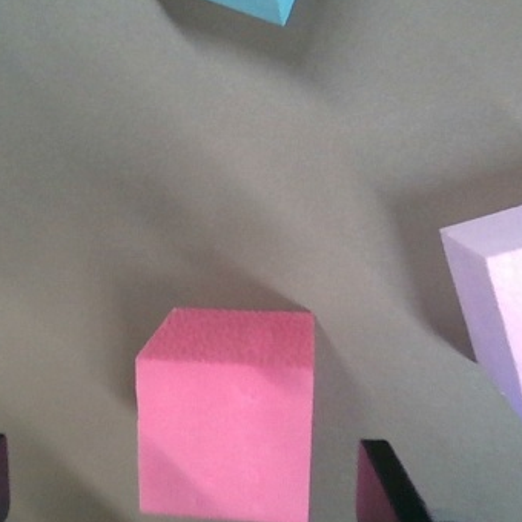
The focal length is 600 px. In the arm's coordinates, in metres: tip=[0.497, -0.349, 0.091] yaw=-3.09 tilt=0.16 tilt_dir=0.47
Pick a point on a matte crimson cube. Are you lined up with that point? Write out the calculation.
Matte crimson cube: at (224, 375)
Where the gripper would land: (206, 411)
Error right in the picture ≈ 0.007 m
Error up in the picture ≈ 0.014 m
Picture right, in the arm's axes = (cos(yaw), sin(yaw)) = (cos(-3.09), sin(-3.09)) = (-0.999, -0.052)
Picture up, in the arm's axes = (-sin(yaw), cos(yaw)) = (0.052, -0.999)
Move = error right · picture right + error up · picture up = 0.007 · (-0.999, -0.052) + 0.014 · (0.052, -0.999) = (-0.006, -0.014) m
New position = tip + move = (0.497, -0.349) + (-0.006, -0.014) = (0.491, -0.363) m
Length of the move = √((-0.006)² + (-0.014)²) = 0.015 m
Lined up (within 0.02 m)? 0.015 < 0.02, so yes
